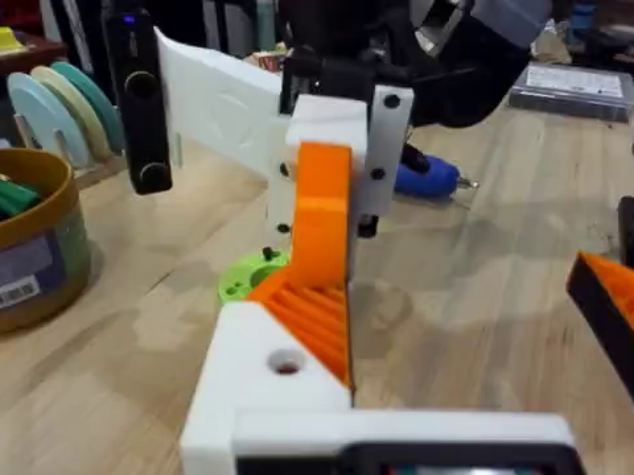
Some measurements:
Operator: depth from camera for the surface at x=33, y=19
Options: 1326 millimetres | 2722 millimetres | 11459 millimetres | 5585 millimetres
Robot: 2722 millimetres
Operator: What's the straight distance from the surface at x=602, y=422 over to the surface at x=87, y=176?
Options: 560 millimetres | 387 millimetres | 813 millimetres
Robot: 560 millimetres
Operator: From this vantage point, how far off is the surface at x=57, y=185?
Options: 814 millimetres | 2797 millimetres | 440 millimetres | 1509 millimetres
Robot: 440 millimetres
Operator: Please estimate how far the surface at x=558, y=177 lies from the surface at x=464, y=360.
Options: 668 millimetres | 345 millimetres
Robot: 345 millimetres
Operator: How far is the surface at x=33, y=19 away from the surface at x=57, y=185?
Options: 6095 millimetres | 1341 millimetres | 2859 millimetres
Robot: 2859 millimetres
